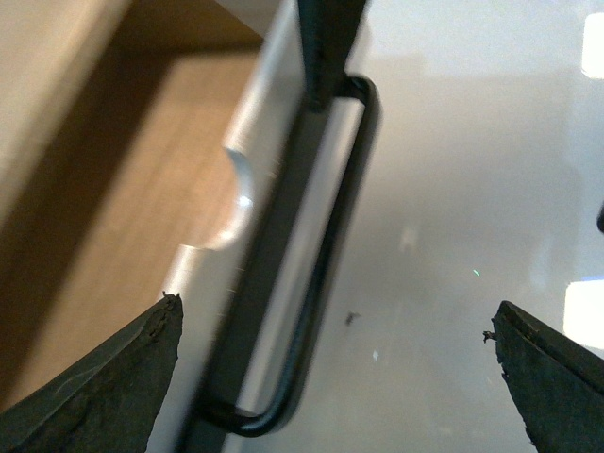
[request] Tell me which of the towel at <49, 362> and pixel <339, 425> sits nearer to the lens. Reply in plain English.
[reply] I can't tell, because I don't see any towel.
[request] how far apart the handle at <327, 274> and pixel <324, 88>
Reply in plain English.
[reply] The Euclidean distance from the handle at <327, 274> to pixel <324, 88> measures 68 mm.
